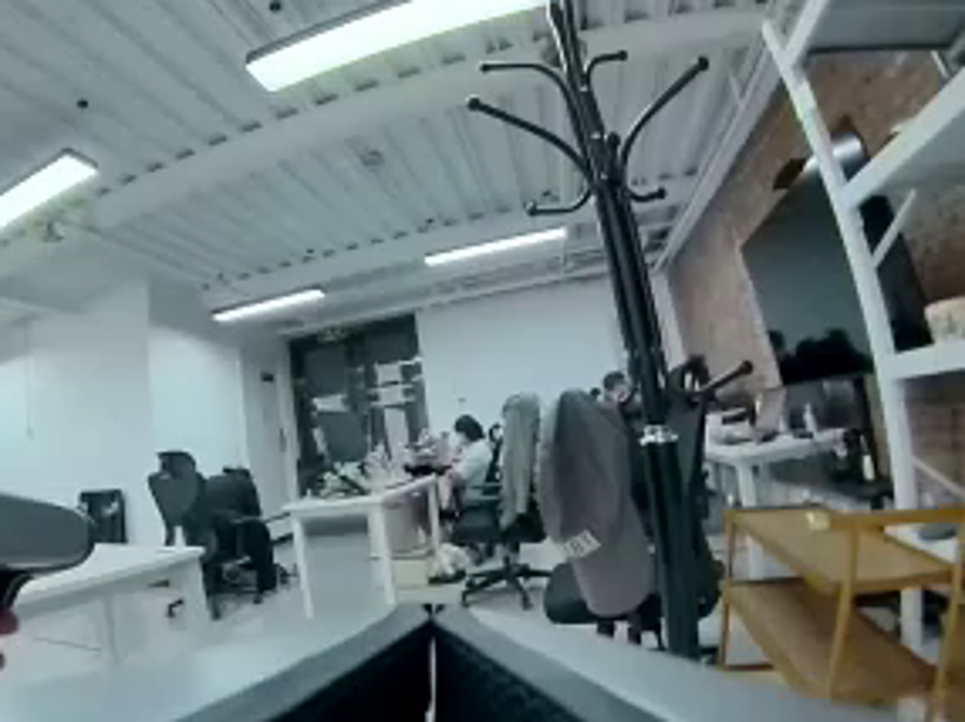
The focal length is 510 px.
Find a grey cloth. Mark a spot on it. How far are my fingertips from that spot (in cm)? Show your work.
Where the fingertips would meet: pixel (398, 605), depth ≈ 10.7 cm
Grey cloth: pixel (585, 467), depth ≈ 62.0 cm
Forward = object depth − fingertip depth = 62.0 − 10.7 = 51.3 cm
Right of the fingertips ≈ 20.3 cm
Down from the fingertips ≈ 7.5 cm
Distance = √(forward² + right² + down²) = √(51.3² + 20.3² + 7.5²) = 55.7 cm
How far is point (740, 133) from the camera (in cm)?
250.4
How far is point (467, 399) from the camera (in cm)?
476.1
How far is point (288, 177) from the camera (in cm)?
321.0
